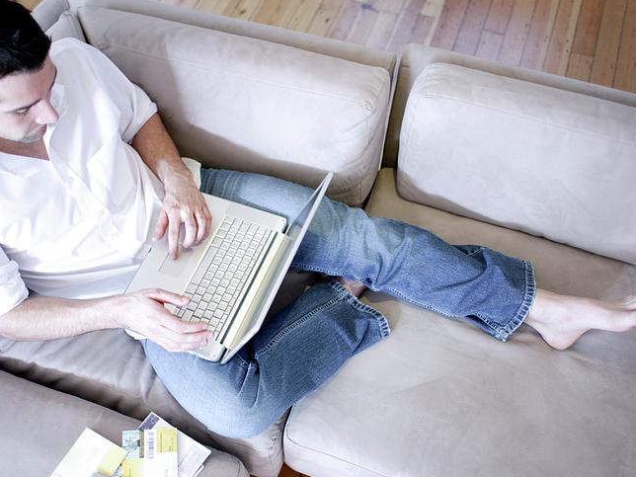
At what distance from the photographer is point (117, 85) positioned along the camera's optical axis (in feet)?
4.56

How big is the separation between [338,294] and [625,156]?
2.15 ft

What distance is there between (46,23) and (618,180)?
1373 millimetres

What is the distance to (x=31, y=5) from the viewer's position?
2469 mm

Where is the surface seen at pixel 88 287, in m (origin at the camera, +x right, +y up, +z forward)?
(-0.50, -0.11, 1.36)

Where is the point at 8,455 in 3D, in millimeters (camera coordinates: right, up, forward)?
(-614, -431, 1219)

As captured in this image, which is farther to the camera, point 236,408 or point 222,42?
point 222,42

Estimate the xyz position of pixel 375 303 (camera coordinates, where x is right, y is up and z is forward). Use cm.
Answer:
(13, -15, 143)

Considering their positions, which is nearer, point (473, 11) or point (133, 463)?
point (133, 463)

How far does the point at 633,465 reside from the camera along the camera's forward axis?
3.99 ft

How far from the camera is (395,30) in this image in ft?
7.95

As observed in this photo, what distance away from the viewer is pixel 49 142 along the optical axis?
1206mm

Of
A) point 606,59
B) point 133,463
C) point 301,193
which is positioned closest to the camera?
point 133,463

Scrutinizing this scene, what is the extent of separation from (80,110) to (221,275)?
1.44 ft

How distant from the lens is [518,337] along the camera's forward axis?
4.54ft

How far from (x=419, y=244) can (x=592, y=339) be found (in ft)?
1.38

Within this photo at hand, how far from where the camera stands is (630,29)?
7.90 feet

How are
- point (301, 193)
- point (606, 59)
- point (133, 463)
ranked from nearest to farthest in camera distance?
1. point (133, 463)
2. point (301, 193)
3. point (606, 59)

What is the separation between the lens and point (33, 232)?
3.96 feet

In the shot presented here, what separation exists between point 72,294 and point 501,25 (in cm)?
187

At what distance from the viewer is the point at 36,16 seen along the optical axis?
153 centimetres

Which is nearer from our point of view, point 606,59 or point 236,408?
point 236,408

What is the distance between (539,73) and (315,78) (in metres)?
0.56
